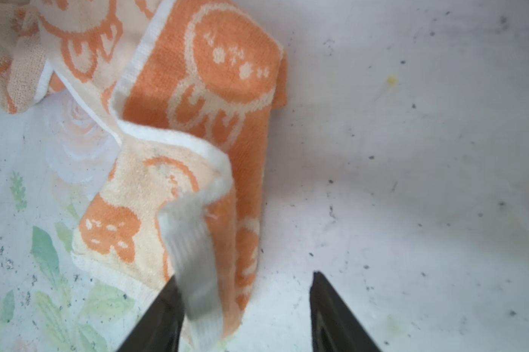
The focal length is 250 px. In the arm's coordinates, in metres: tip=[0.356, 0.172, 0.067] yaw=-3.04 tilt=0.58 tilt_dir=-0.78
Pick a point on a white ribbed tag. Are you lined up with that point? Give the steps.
White ribbed tag: pixel (193, 256)
Spot straight below the gripper: (282, 230)
Error right in the picture ≈ -0.014 m
Error up in the picture ≈ 0.014 m (measured in the arm's xy plane; from this camera angle, the point appears below the landing spot)
Picture right, in the arm's axes = (cos(yaw), sin(yaw)) = (cos(-3.04), sin(-3.04)) = (-0.995, -0.101)
Picture up, in the arm's axes = (-sin(yaw), cos(yaw)) = (0.101, -0.995)
Move = error right × picture right + error up × picture up = -0.014 × (-0.995, -0.101) + 0.014 × (0.101, -0.995) = (0.015, -0.013) m
Target = tip + move = (0.356, 0.172) + (0.015, -0.013) = (0.371, 0.159) m
Length of the move = √(0.015² + (-0.013)²) = 0.01985 m
Lined up (within 0.02 m)? 0.01985 < 0.02, so yes
